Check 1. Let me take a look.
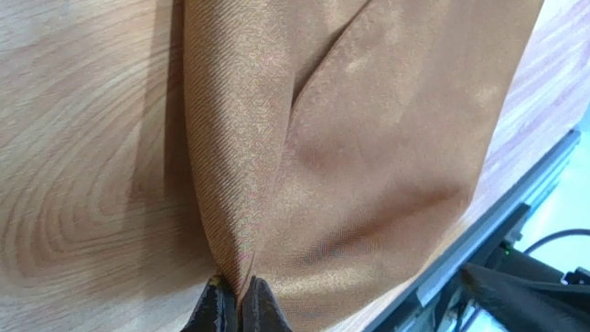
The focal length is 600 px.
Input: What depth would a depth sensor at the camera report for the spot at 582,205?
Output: around 79.1 cm
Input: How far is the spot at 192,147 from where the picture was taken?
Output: around 13.3 cm
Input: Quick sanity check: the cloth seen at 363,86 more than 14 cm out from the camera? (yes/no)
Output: yes
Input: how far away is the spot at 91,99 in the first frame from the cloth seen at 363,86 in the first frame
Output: around 9.8 cm
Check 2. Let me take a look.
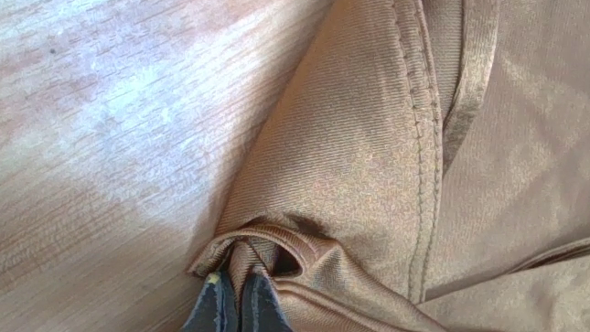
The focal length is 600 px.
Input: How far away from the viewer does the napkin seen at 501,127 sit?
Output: around 20.3 cm
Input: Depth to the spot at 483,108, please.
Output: around 19.3 cm
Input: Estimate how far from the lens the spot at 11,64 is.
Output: around 10.8 cm
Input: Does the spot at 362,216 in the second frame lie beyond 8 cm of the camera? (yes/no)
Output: yes
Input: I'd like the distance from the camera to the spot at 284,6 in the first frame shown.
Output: around 13.4 cm
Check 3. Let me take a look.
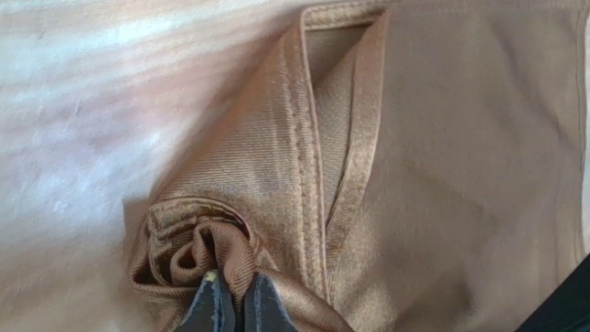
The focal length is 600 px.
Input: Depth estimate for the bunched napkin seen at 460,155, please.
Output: around 23.4 cm
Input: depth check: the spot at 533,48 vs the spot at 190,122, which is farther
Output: the spot at 533,48
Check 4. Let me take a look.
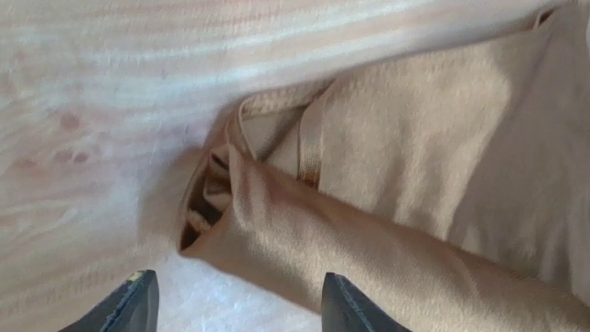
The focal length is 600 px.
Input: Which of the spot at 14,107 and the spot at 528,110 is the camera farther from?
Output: the spot at 528,110
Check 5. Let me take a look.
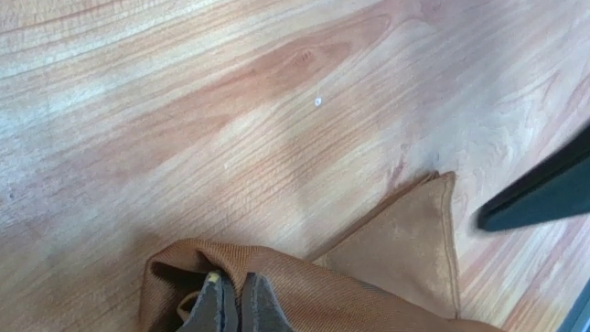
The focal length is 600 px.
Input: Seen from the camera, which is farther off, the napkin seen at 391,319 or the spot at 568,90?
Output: the spot at 568,90
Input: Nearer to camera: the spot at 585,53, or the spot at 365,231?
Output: the spot at 365,231
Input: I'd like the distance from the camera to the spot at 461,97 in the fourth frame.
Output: around 25.4 cm
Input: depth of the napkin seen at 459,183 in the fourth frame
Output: around 25.4 cm
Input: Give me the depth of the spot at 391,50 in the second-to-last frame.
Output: around 23.7 cm
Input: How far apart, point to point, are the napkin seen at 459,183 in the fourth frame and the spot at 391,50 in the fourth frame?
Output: around 6.3 cm
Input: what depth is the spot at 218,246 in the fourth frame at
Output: around 19.2 cm
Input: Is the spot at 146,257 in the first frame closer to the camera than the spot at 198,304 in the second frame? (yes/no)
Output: no
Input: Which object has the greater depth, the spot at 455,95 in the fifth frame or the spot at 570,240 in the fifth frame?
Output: the spot at 570,240 in the fifth frame
